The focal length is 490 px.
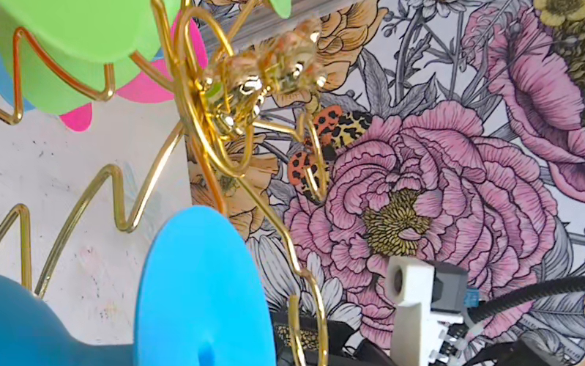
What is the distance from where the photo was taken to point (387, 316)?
2.595ft

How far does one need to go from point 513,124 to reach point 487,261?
7.08 inches

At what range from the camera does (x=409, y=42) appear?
0.851 metres

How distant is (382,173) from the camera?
829 mm

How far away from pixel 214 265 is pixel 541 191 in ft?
2.340

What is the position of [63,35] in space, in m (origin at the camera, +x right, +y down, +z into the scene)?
(-0.046, -0.028, 0.093)

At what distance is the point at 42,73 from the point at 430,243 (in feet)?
2.067

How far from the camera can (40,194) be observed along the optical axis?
476 millimetres

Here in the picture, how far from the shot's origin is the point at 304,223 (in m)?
0.849

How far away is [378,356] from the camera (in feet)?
1.276

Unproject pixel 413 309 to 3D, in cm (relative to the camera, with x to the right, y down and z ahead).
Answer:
(8.3, 8.8, 39.2)

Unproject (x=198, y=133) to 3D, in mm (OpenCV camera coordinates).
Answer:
(-38, -18, 193)

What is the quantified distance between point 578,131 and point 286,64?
67.8 centimetres

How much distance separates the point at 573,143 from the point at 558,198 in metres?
0.069

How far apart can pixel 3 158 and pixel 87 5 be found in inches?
16.02

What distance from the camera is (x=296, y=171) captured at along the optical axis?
0.866 m

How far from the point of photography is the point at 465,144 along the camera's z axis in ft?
2.636

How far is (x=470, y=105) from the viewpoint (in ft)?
2.662
